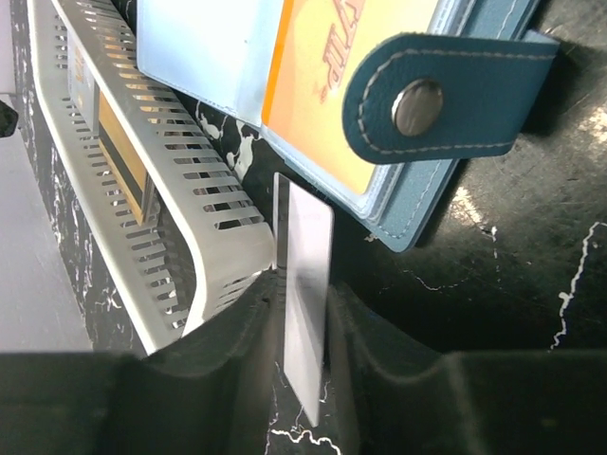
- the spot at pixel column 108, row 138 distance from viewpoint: 271 mm
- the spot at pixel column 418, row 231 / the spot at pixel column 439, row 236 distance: 7 mm
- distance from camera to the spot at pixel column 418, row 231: 113 mm
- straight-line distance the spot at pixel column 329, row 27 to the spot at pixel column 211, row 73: 61 mm
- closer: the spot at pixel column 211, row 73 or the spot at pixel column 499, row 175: The spot at pixel column 499, row 175
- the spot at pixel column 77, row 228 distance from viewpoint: 507 mm
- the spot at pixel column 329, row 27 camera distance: 116 mm
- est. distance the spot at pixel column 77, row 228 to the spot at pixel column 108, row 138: 286 mm
